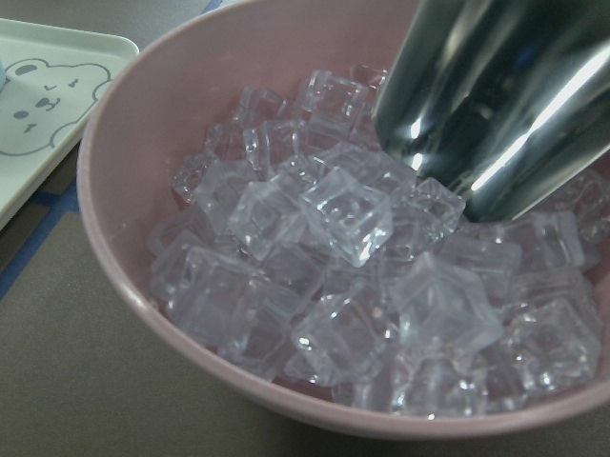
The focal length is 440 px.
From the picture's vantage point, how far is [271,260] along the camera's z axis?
145 millimetres

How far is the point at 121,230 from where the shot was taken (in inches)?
5.73

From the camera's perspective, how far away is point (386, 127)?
0.193m

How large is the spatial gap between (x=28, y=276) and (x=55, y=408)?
74mm

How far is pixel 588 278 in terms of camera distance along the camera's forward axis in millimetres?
145

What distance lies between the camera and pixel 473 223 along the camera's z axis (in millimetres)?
154

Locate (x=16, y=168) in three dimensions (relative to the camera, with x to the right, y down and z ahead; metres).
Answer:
(-0.175, -0.038, 0.268)

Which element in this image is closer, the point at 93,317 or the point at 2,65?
the point at 93,317

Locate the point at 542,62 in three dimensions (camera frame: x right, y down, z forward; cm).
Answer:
(7.2, -5.1, 13.5)

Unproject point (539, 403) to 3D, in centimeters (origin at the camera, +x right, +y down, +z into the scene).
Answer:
(5.6, 4.1, 10.5)

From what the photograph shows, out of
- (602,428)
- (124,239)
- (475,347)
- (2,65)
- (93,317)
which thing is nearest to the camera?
(475,347)

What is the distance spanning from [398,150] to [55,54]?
309 mm

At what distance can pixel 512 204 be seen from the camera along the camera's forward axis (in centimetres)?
14.9

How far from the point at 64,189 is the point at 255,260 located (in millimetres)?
171

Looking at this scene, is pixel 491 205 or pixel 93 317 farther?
pixel 93 317

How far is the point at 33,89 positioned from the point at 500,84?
31.4 cm

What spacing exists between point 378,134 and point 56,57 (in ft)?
0.919

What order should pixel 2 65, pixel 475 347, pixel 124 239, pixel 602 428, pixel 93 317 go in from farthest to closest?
pixel 2 65, pixel 93 317, pixel 602 428, pixel 124 239, pixel 475 347

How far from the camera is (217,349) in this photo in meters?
0.120

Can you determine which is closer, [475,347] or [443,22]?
[475,347]

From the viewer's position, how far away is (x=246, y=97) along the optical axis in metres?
0.217

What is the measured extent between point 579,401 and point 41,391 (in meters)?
0.199

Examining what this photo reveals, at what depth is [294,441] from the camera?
0.586 feet
